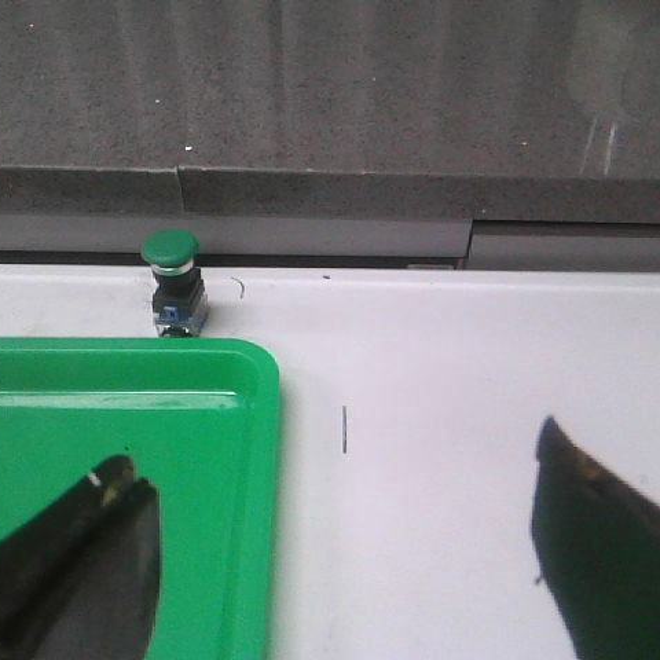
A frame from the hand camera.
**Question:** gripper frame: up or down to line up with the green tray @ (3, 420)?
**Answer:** Down.

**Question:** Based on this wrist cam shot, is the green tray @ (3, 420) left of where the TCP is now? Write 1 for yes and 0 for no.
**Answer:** 1

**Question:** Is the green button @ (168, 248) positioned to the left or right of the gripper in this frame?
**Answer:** Left.

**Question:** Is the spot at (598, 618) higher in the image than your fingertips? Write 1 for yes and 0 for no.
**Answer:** 0.

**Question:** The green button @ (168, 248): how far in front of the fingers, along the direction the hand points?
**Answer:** 34.8 cm.

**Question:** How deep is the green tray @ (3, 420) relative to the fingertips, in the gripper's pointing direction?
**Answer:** 28.9 cm.

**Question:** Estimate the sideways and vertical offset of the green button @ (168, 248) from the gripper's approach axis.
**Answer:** Left by 11.3 cm; down by 4.8 cm.

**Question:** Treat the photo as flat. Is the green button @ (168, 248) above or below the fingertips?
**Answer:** Above.

